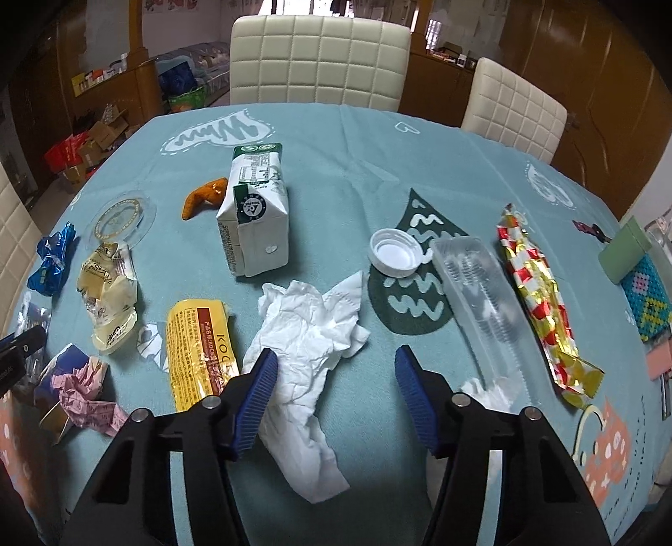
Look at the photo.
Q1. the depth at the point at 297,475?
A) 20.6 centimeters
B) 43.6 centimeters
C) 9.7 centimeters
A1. C

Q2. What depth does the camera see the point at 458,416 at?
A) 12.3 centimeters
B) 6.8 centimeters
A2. B

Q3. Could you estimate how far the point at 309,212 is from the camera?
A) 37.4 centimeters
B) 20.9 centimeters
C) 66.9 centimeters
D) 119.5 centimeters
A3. B

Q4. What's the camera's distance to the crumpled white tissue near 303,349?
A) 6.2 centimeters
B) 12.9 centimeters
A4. B

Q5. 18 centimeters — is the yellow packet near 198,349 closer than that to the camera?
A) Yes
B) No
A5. A

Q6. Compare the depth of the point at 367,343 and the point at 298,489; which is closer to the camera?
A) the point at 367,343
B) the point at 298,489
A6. B

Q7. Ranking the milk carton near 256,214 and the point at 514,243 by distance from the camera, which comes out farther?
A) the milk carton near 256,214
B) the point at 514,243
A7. B

